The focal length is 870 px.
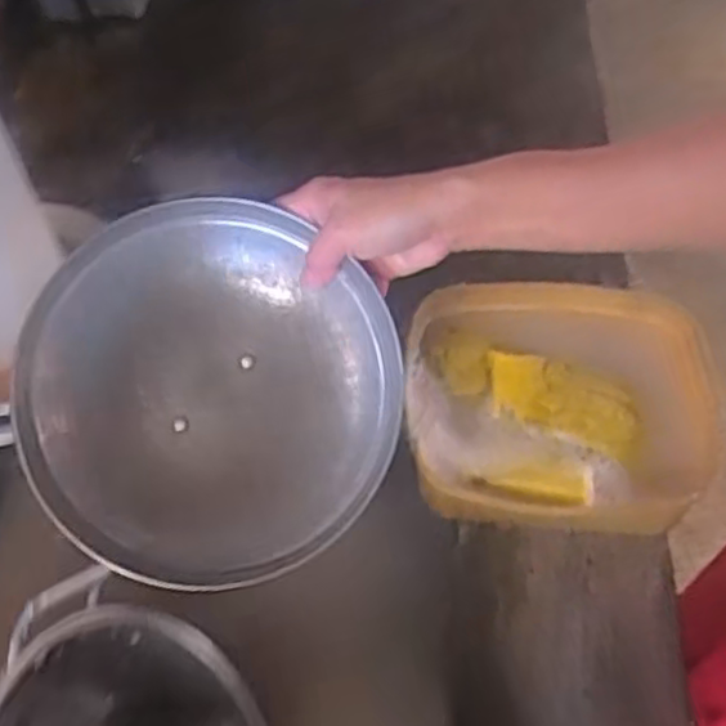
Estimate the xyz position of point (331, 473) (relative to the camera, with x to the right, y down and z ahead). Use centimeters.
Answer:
(-1.9, 6.1, 49.8)

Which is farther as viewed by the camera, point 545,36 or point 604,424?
point 545,36

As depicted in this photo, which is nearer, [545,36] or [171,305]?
[171,305]

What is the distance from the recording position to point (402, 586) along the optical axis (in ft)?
2.231

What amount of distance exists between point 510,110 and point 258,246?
43.9cm

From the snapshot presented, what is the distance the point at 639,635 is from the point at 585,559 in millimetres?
54

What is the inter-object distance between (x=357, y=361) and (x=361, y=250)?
0.071 meters

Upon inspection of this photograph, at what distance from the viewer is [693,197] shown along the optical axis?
1.499 ft

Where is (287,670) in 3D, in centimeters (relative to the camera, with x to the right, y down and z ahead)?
(-5.6, 21.8, 64.6)

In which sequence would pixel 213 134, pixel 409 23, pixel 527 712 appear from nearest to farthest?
pixel 527 712 → pixel 213 134 → pixel 409 23

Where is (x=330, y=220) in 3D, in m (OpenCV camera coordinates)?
(-0.018, -0.079, 0.474)

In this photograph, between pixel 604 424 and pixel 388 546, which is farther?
pixel 388 546

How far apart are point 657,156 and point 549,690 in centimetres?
32.3

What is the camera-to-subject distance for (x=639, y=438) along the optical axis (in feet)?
1.942

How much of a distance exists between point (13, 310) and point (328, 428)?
0.260 m

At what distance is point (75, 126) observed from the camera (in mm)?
897

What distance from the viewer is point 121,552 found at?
0.457m

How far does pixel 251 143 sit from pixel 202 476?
0.439m

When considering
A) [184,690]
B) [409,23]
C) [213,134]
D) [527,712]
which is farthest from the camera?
[409,23]

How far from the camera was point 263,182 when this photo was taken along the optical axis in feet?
2.719

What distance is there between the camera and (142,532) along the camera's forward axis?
47.9cm

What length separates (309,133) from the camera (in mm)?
848

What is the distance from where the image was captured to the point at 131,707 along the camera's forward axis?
658 millimetres
